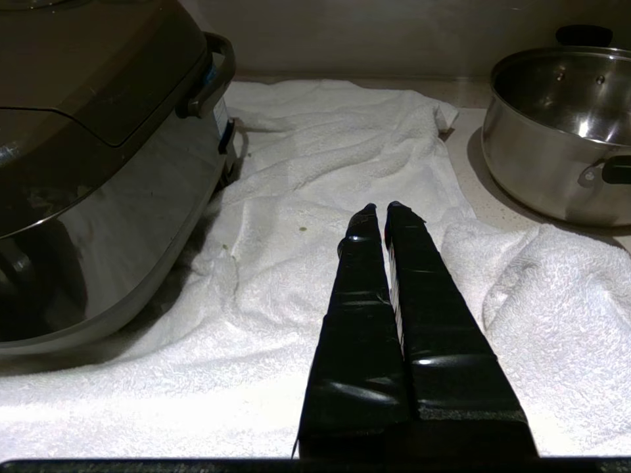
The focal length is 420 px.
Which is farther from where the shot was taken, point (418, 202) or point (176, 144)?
point (418, 202)

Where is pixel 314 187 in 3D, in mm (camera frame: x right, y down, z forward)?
(-1, -56, 489)

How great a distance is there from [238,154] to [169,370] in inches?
11.70

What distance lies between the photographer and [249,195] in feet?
1.57

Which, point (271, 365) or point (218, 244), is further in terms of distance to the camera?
point (218, 244)

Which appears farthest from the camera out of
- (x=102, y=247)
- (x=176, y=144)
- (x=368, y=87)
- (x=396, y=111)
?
(x=368, y=87)

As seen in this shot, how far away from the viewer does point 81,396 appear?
13.00 inches

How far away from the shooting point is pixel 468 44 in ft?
1.98

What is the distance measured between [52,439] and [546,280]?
0.37 m

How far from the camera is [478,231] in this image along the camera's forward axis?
378mm

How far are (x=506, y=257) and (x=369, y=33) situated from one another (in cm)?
43.7

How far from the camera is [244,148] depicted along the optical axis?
0.56 m

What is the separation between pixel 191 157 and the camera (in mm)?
382

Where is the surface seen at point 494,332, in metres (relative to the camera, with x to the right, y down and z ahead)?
(0.133, 0.072, 0.300)

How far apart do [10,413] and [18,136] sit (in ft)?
0.70

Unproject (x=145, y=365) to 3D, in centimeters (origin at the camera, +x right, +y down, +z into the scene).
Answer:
(-13.2, 10.1, 33.8)

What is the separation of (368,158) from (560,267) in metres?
0.28

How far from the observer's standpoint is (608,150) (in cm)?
35.3

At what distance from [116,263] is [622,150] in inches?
16.52

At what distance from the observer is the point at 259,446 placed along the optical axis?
29.2 cm

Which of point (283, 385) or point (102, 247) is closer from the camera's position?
point (102, 247)

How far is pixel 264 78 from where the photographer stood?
70.0 cm

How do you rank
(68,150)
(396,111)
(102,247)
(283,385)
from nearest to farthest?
(68,150) < (102,247) < (283,385) < (396,111)
